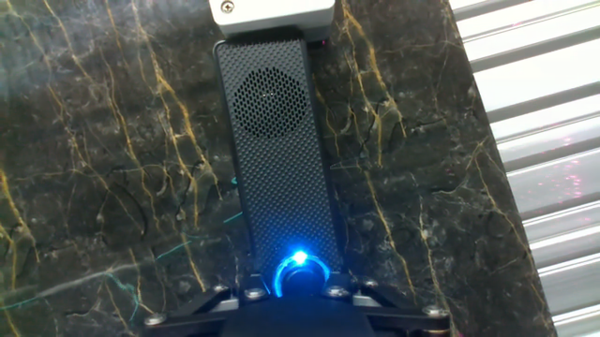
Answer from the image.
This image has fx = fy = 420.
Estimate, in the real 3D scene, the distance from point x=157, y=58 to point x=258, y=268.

17 centimetres

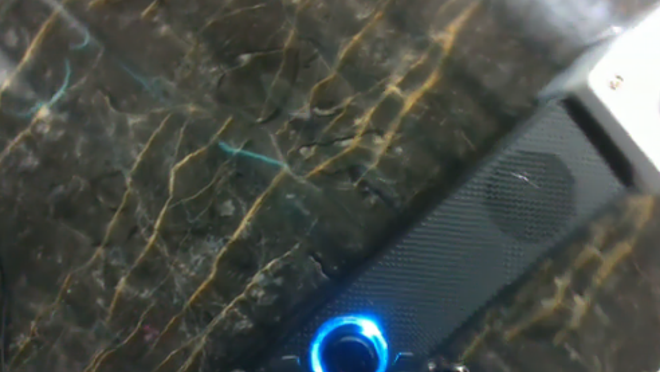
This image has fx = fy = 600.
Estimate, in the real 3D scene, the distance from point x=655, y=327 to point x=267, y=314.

22 centimetres

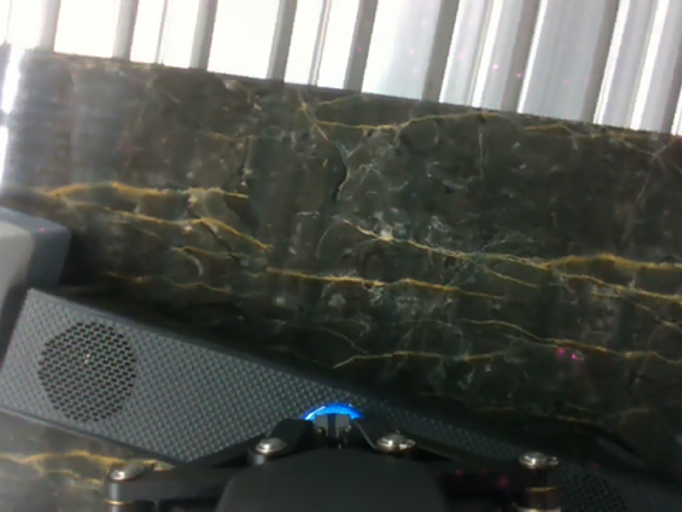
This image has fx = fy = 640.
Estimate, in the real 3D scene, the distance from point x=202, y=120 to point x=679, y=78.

24 centimetres

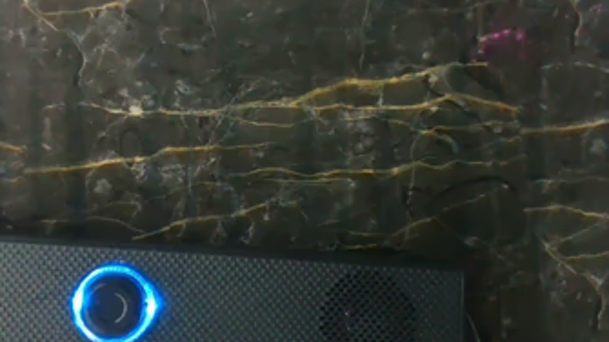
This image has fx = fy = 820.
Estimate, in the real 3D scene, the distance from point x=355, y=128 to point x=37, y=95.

16 centimetres

